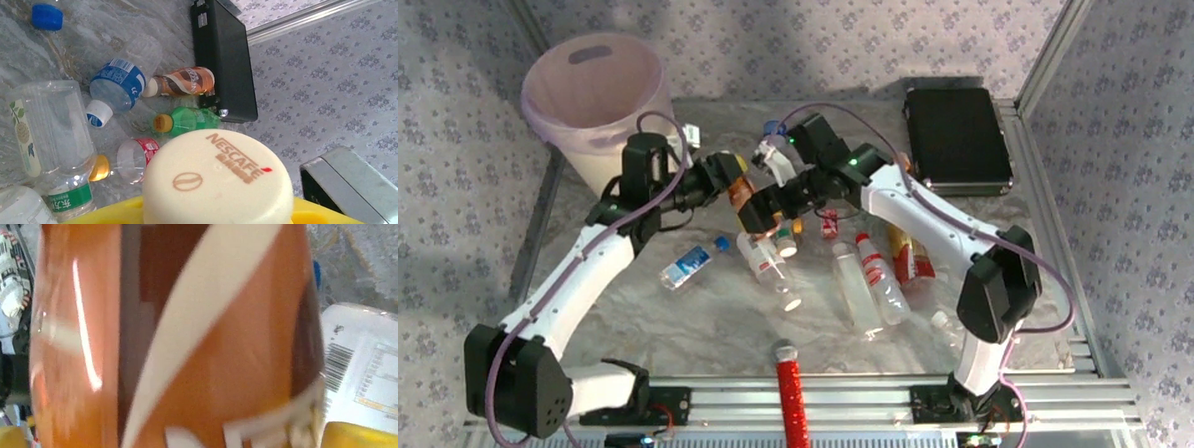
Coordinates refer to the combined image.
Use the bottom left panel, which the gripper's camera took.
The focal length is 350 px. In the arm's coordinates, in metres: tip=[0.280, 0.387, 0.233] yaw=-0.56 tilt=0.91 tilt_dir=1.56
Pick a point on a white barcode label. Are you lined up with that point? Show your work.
White barcode label: at (373, 372)
Where the gripper would land if lowered straight down: (330, 421)
Offset right in the image ≈ 0.039 m
Offset up in the image ≈ 0.028 m
Image right, in the arm's axes = (cos(yaw), sin(yaw)) = (cos(-0.56), sin(-0.56)) = (0.847, -0.531)
Image up, in the arm's axes = (-sin(yaw), cos(yaw)) = (0.531, 0.847)
Move = offset right × image right + offset up × image up = 0.039 × (0.847, -0.531) + 0.028 × (0.531, 0.847) = (0.048, 0.003) m
New position = tip + move = (0.280, 0.387) + (0.048, 0.003) = (0.328, 0.390) m
Length of the move = √(0.048² + 0.003²) = 0.048 m
Lined up (within 0.02 m)? 0.048 ≥ 0.02, so no
